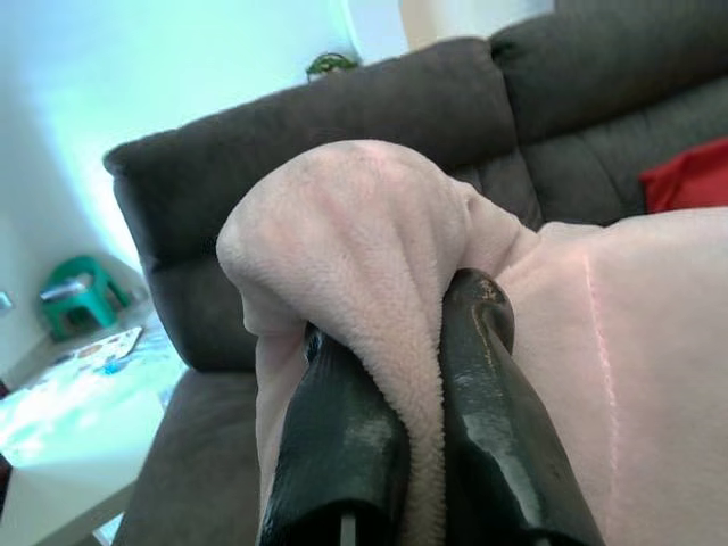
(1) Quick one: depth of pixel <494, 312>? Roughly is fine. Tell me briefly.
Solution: Maybe 0.07 metres.
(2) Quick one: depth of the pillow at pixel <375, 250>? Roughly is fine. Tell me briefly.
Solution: Maybe 0.07 metres.
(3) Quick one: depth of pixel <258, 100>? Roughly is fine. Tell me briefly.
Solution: Maybe 0.77 metres.
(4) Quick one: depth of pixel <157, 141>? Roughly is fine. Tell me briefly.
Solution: Maybe 0.74 metres.
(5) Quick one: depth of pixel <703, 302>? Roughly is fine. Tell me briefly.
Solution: Maybe 0.09 metres.
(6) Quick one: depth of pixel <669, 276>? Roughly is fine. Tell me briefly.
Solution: Maybe 0.10 metres.
